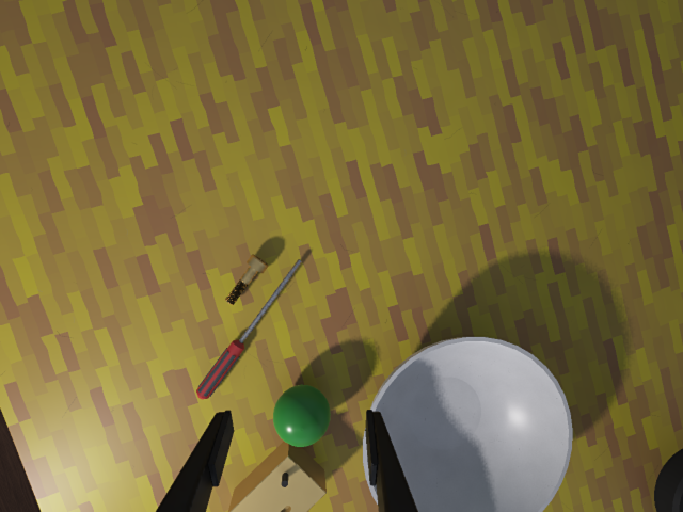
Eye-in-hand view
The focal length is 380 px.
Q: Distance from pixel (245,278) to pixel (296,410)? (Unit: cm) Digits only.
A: 10.1
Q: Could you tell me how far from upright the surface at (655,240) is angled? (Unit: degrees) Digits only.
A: 90
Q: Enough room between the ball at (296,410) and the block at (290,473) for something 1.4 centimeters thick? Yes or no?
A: no
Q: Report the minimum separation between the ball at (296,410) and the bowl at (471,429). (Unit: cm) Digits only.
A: 2.7
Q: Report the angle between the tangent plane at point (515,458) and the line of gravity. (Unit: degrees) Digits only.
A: 38
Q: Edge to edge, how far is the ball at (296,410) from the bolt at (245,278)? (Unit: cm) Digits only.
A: 7.6
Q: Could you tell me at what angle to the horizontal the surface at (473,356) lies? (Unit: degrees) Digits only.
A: 43
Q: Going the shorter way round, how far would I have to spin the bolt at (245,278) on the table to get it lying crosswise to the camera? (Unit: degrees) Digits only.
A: 54
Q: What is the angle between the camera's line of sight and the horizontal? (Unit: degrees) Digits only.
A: 83
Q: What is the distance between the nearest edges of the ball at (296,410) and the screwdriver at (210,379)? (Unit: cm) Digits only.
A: 4.3
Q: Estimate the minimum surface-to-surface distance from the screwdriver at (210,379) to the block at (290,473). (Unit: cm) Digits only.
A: 6.8
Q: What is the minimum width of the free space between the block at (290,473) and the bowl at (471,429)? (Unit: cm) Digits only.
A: 3.7
